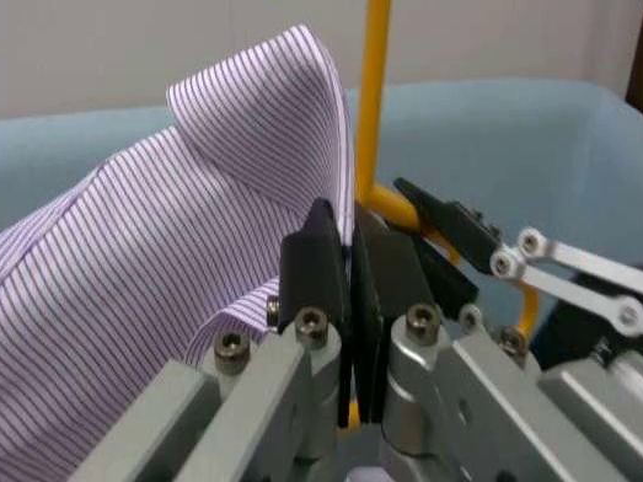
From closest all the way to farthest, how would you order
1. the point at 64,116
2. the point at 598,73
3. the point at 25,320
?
the point at 25,320
the point at 64,116
the point at 598,73

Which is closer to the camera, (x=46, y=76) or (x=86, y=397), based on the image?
(x=86, y=397)

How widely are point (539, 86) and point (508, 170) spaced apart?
11.6cm

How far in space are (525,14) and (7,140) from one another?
83.8cm

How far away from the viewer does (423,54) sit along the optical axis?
691mm

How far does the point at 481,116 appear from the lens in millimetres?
665

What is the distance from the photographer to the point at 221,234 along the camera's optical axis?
0.193 m

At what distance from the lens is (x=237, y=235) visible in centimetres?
19.4

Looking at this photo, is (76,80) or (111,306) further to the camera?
(76,80)

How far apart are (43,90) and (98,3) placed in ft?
0.431

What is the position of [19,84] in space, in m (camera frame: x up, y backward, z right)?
(0.175, -0.561, -0.452)

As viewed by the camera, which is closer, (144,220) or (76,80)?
(144,220)

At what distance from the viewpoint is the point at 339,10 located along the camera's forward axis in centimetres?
65.3

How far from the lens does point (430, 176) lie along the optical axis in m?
0.654

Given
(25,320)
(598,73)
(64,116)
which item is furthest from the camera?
(598,73)

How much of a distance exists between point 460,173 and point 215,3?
0.443 metres

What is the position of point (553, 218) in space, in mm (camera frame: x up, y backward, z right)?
(31, -736, 415)

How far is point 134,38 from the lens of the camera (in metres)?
0.591

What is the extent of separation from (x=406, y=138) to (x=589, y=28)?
0.412 m

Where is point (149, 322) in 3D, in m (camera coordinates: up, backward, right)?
(-0.030, -0.190, -0.084)

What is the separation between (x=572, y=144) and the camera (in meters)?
0.702

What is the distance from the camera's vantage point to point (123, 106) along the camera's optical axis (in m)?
0.616
